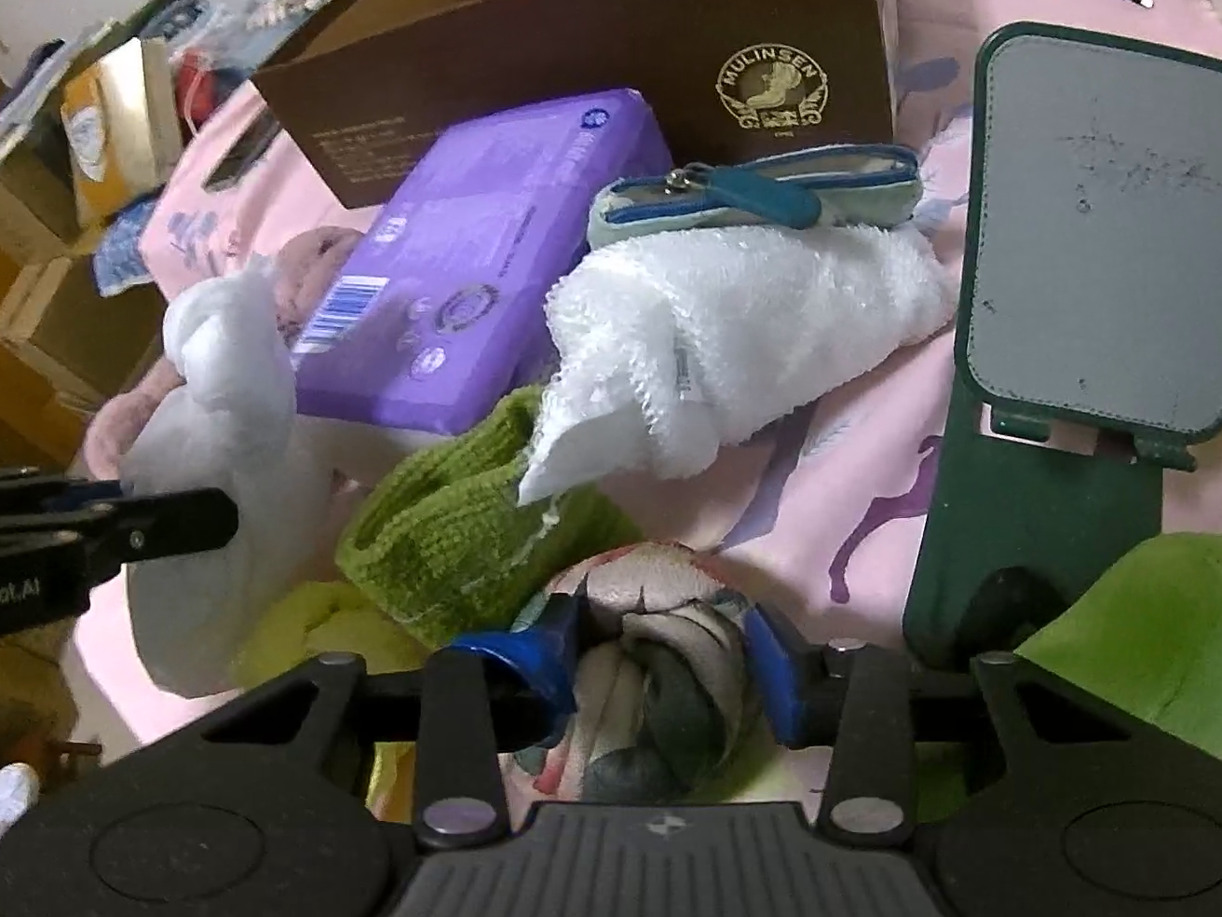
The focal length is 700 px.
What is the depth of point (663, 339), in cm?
15.6
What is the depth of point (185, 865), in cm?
4.0
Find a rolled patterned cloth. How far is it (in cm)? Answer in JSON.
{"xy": [661, 676], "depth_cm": 13.8}
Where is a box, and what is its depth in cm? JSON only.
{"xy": [596, 70], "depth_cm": 24.5}
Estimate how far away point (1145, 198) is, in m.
0.11
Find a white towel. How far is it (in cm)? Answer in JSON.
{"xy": [745, 340], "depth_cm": 16.8}
